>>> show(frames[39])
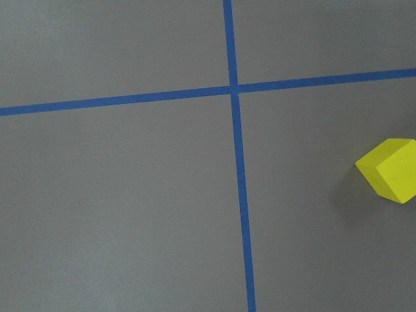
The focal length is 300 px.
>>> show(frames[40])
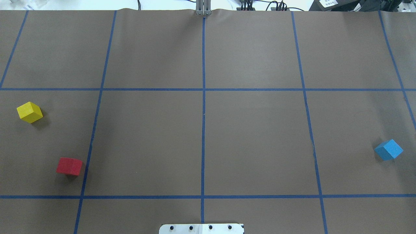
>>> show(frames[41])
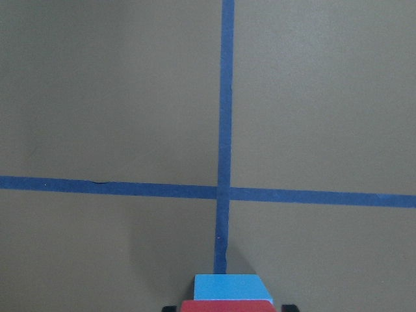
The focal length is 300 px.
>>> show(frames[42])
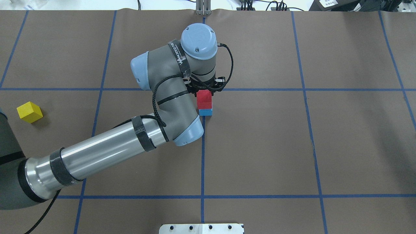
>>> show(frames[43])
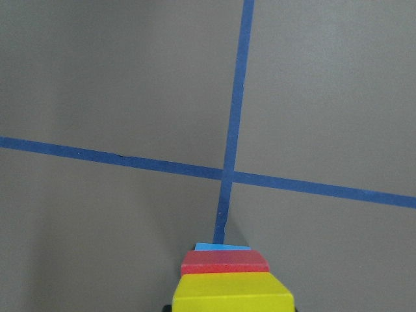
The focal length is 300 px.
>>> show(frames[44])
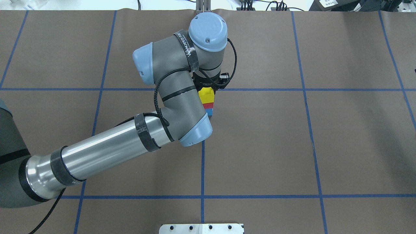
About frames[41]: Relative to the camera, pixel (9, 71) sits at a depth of 0.237 m.
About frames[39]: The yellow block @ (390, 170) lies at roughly 0.315 m from the camera.
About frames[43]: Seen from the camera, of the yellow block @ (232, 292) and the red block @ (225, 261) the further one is the red block.
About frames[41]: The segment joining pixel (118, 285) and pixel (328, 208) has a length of 0.172 m.
